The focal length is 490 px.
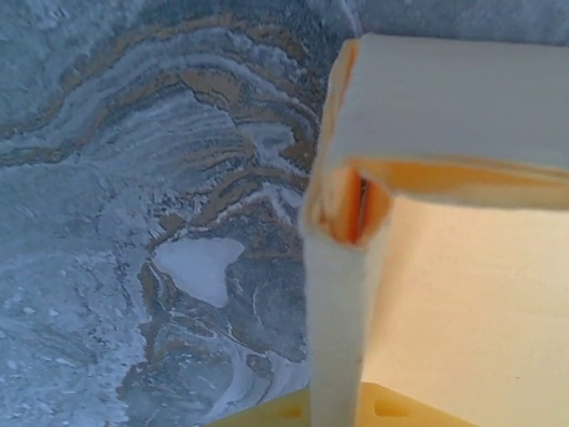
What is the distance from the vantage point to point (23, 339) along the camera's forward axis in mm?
138

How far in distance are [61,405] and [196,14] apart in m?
0.138

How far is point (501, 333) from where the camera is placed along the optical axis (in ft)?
0.322

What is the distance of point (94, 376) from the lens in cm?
14.3

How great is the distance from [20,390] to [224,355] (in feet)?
0.259

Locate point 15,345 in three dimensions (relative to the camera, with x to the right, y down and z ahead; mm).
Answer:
(-75, 37, 141)

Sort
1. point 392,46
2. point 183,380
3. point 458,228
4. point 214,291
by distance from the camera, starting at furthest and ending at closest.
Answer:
point 183,380
point 214,291
point 458,228
point 392,46

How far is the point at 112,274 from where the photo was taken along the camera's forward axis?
11.2 cm

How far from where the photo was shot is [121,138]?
0.088 m

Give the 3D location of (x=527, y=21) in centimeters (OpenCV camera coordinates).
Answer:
(3.2, -2.5, 6.1)

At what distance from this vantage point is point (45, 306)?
4.97 inches

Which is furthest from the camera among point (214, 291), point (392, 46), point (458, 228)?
point (214, 291)

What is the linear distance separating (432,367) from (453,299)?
2.3 cm

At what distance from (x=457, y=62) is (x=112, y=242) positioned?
77mm

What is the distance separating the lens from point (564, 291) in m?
0.088

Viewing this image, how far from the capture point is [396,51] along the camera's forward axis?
6.4cm

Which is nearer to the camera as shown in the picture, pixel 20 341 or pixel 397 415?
pixel 397 415

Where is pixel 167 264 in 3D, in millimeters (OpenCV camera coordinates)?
(-25, 11, 106)

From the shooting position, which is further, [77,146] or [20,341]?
[20,341]

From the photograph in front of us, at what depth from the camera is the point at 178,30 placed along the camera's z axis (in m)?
0.074

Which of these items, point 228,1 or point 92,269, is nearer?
point 228,1

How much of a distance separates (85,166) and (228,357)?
5.8 cm

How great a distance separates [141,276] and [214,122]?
1.79 inches
